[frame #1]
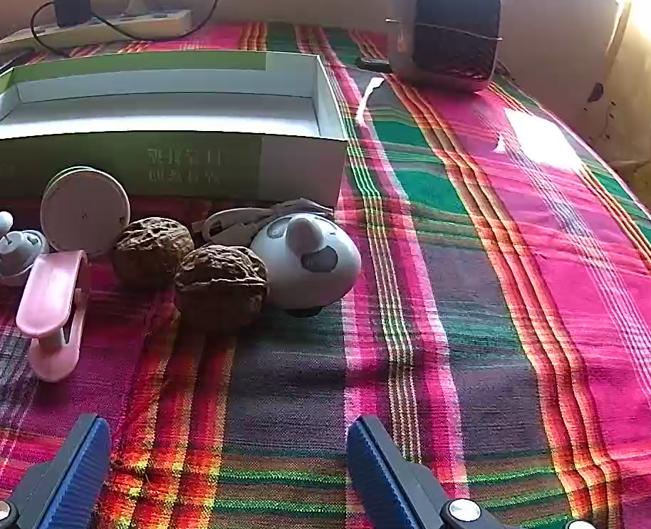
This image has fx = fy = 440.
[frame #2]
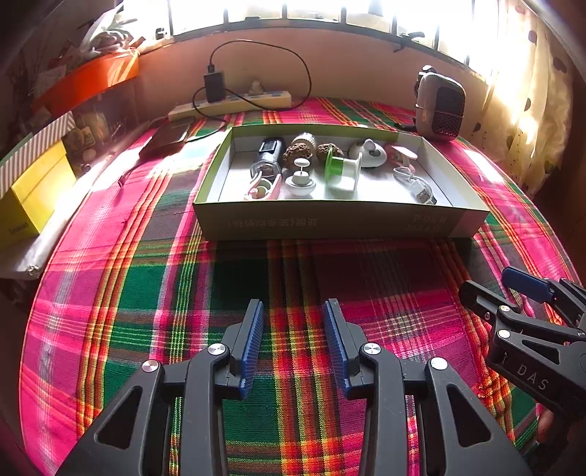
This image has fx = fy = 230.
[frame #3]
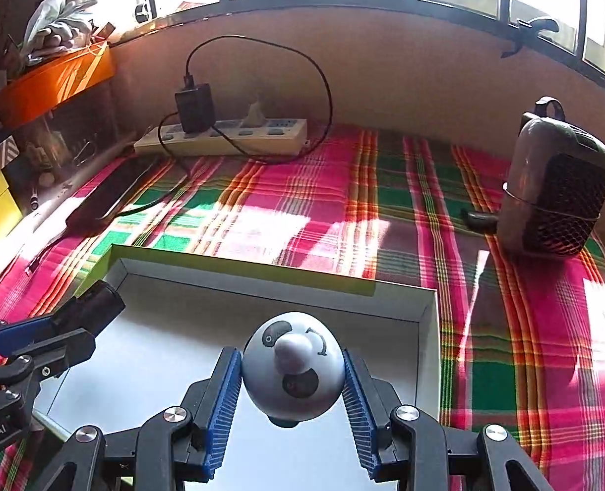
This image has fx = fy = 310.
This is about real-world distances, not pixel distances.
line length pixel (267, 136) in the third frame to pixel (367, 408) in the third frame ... 14 inches
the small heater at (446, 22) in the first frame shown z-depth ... 14 inches
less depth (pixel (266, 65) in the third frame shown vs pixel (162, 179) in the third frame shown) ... pixel (162, 179) in the third frame shown
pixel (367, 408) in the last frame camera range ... 3 inches
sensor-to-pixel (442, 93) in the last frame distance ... 15 inches
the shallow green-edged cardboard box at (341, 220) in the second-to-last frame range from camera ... 6 inches
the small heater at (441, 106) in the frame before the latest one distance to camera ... 11 inches
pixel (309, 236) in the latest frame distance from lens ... 10 inches
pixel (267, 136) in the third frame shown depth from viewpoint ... 14 inches
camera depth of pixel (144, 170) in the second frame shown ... 9 inches
